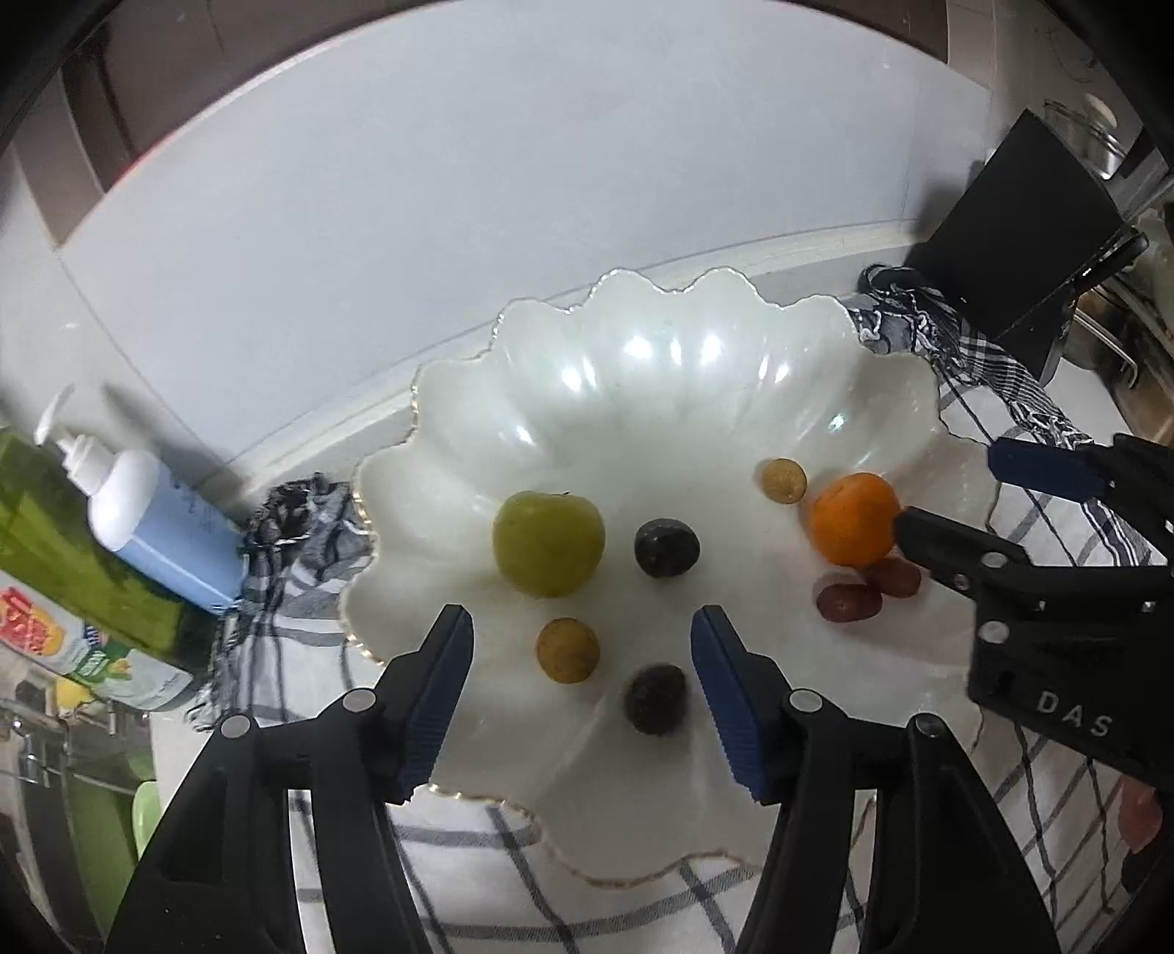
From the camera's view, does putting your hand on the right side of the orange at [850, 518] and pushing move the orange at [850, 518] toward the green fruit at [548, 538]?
yes
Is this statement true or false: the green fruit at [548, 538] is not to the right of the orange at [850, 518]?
true
